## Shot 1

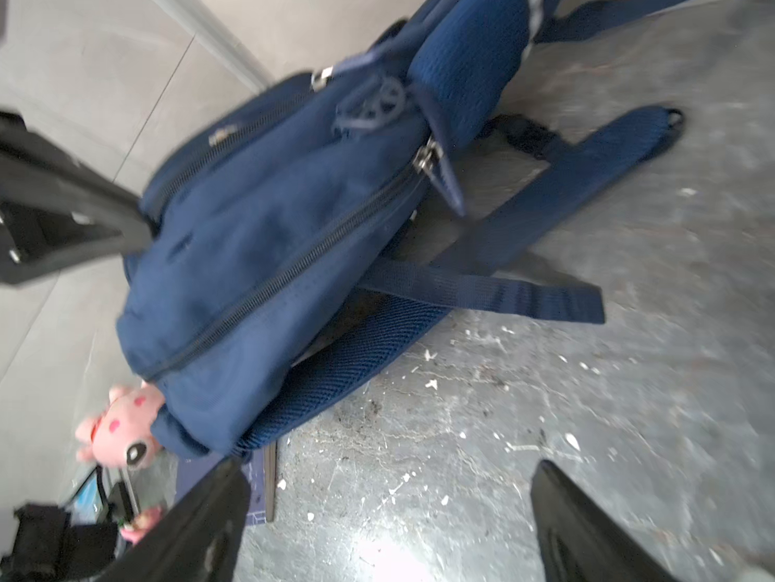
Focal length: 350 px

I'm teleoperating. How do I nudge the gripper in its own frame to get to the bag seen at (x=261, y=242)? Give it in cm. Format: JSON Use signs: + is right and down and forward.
{"right_cm": -6.7, "down_cm": -1.5, "forward_cm": 11.4}
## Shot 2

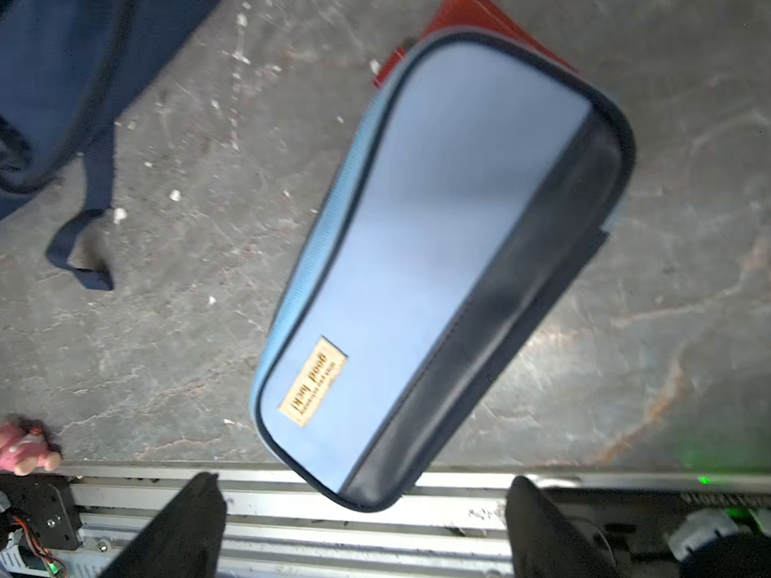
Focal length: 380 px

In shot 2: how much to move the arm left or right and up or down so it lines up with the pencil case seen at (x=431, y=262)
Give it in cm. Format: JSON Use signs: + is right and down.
{"right_cm": 3.4, "down_cm": -0.9}
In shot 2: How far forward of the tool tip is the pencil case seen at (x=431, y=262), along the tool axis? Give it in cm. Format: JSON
{"value_cm": 10.4}
